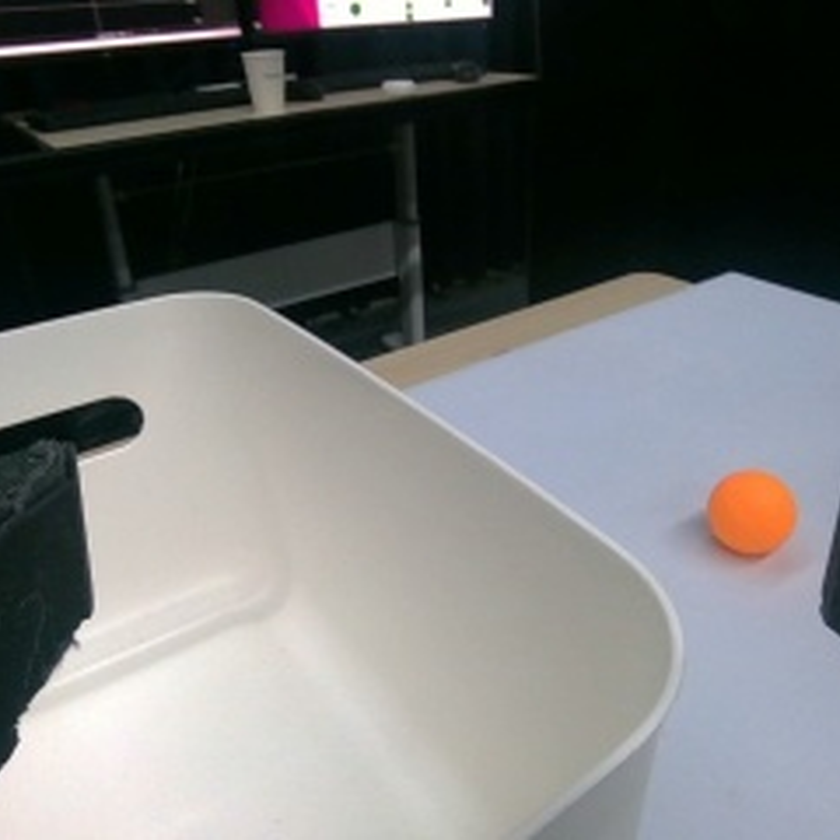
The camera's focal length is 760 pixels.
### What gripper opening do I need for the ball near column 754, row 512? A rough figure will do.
4 centimetres, roughly.

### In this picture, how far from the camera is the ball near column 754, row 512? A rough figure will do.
36 centimetres, roughly.

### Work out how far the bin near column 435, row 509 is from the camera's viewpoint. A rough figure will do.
Close to 22 centimetres.

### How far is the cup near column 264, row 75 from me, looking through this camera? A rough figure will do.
Approximately 149 centimetres.

